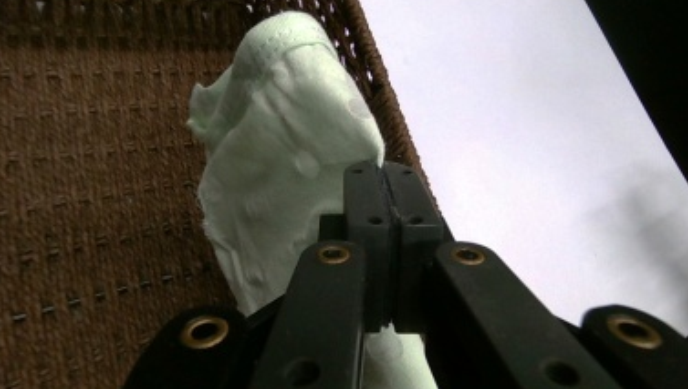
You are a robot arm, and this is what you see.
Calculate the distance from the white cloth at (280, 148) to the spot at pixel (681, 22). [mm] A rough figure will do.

792 mm.

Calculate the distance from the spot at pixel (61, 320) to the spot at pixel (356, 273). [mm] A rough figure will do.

190 mm.

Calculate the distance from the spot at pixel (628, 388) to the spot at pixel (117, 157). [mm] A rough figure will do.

247 mm.

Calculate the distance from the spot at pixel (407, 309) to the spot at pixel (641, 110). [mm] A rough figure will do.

653 mm.

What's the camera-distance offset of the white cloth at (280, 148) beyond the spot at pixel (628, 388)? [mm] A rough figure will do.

83 mm.

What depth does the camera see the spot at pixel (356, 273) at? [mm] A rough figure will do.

70 mm.

